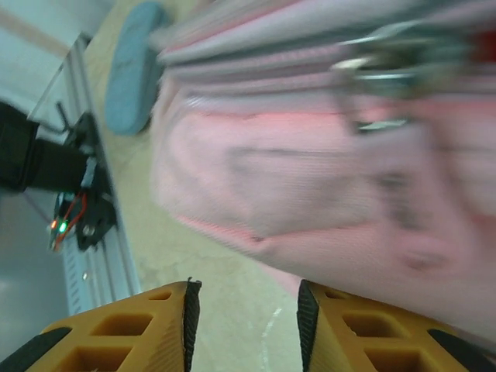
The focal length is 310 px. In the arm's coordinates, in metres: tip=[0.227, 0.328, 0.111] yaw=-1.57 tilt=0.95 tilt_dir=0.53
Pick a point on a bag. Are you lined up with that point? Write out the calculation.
Bag: pixel (373, 145)
Where the gripper would land if lowered vertically: (350, 289)
Offset right in the image ≈ 0.044 m
Offset up in the image ≈ 0.033 m
Image right, in the arm's axes = (cos(yaw), sin(yaw)) = (cos(-1.57), sin(-1.57)) = (0.001, -1.000)
Image up, in the arm's axes = (-sin(yaw), cos(yaw)) = (1.000, 0.001)
Move = offset right * image right + offset up * image up = 0.044 * (0.001, -1.000) + 0.033 * (1.000, 0.001) = (0.033, -0.044) m
New position = tip + move = (0.227, 0.328) + (0.033, -0.044) = (0.260, 0.284) m
Distance to move = sqrt(0.033^2 + (-0.044)^2) = 0.055 m
Lined up (within 0.02 m)? 0.055 >= 0.02, so no
